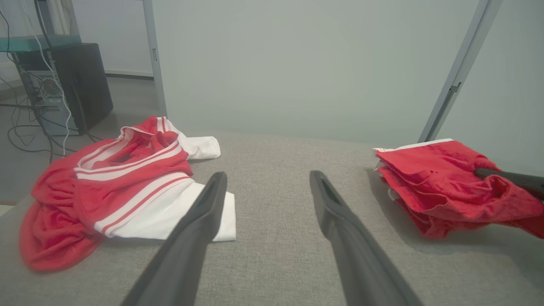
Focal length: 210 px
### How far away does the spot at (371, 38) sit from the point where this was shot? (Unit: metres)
0.615 m

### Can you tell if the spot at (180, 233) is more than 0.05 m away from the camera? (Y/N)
Y

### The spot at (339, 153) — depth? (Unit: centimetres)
41.1 cm

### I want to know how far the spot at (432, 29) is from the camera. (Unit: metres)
0.598 m

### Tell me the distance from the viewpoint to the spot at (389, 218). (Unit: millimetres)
259 mm

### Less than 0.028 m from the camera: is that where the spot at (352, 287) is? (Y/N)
N

